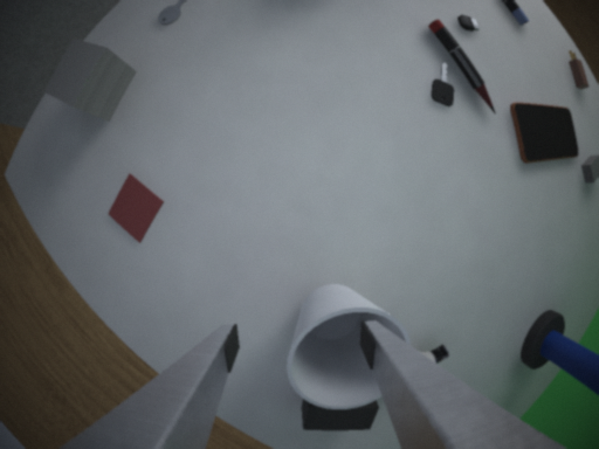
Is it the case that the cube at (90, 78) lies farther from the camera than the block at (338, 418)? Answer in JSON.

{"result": false}

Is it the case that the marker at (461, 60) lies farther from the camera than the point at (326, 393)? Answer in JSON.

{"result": true}

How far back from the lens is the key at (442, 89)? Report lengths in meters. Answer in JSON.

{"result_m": 0.221}

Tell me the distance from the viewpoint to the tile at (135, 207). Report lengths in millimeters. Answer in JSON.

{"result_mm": 221}

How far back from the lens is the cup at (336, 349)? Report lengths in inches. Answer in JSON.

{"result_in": 8.8}

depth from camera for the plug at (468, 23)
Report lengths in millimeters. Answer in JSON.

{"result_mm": 208}

